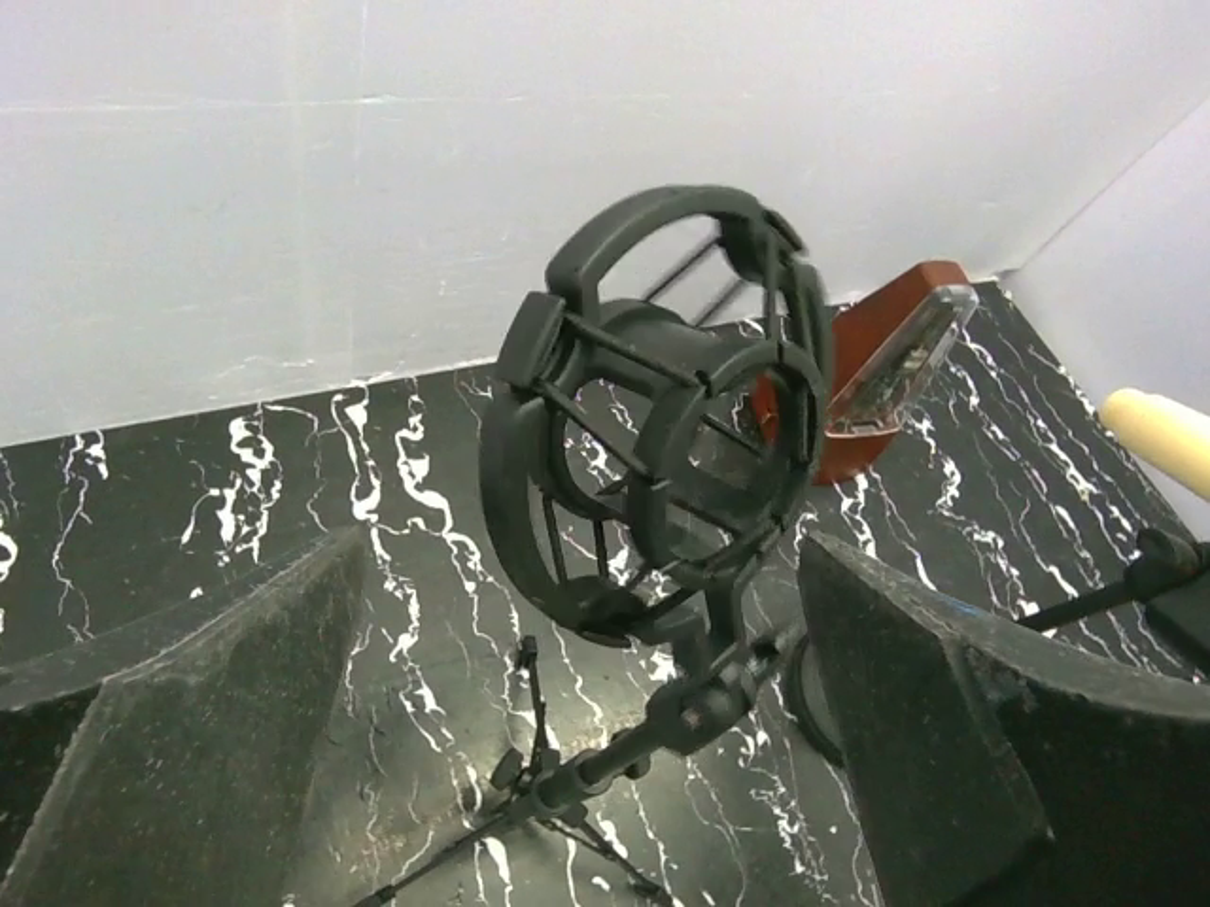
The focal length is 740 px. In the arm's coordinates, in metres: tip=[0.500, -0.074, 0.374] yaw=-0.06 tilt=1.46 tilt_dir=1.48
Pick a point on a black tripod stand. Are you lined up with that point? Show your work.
Black tripod stand: at (570, 783)
Spot straight below the gripper: (421, 805)
Gap right in the picture ≈ 0.057 m
Gap up in the picture ≈ -0.006 m, ignoring height (the point only appears above the landing spot because of the viewpoint)
Picture right, in the arm's axes = (cos(yaw), sin(yaw)) = (cos(-0.06), sin(-0.06)) = (0.998, -0.060)
Picture up, in the arm's axes = (-sin(yaw), cos(yaw)) = (0.060, 0.998)
Move = gap right · picture right + gap up · picture up = 0.057 · (0.998, -0.060) + (-0.006) · (0.060, 0.998) = (0.057, -0.009) m
Target = tip + move = (0.500, -0.074) + (0.057, -0.009) = (0.557, -0.083) m
Distance to move = √(0.057² + (-0.009)²) = 0.058 m
Lined up (within 0.02 m)? 0.058 ≥ 0.02, so no
